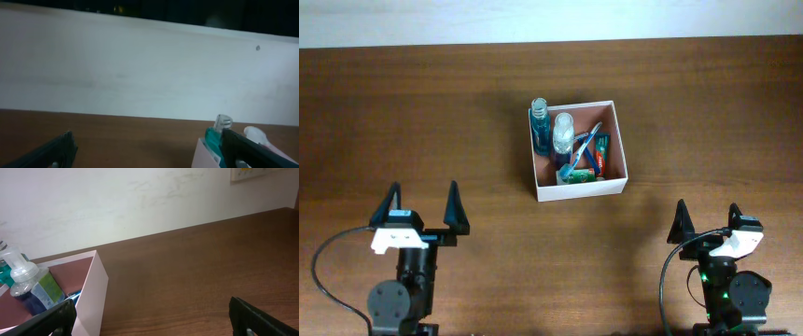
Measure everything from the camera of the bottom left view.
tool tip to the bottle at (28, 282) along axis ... 0.16 m
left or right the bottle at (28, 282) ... left
